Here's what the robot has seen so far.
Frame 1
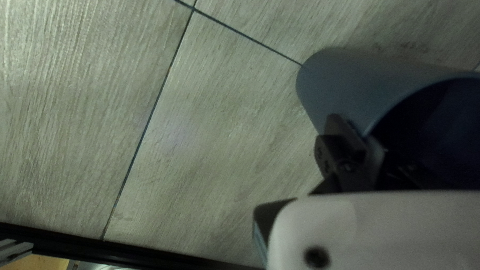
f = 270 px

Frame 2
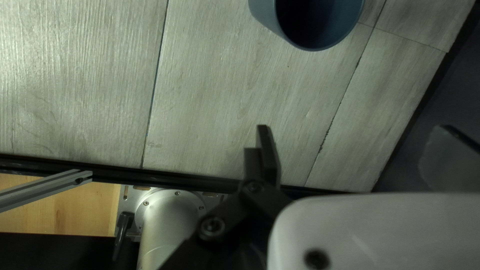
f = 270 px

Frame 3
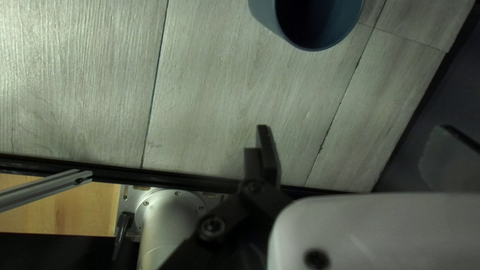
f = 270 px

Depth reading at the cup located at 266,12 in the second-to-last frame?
26.8 cm
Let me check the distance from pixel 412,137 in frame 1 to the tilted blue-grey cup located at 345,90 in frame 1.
7.5 cm
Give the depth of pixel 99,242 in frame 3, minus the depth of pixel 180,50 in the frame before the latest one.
12.5 cm
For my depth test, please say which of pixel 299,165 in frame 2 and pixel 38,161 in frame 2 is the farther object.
Pixel 299,165 in frame 2
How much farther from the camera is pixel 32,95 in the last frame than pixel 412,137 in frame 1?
16.5 cm
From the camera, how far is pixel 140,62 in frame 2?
37.2 cm
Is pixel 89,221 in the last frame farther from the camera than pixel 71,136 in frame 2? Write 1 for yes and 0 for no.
1
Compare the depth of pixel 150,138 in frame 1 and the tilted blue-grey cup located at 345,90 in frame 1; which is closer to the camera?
The tilted blue-grey cup located at 345,90 in frame 1
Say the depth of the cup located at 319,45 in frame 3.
26.5 cm
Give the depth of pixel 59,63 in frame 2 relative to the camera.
35.3 cm
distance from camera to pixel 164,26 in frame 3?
36.0 cm
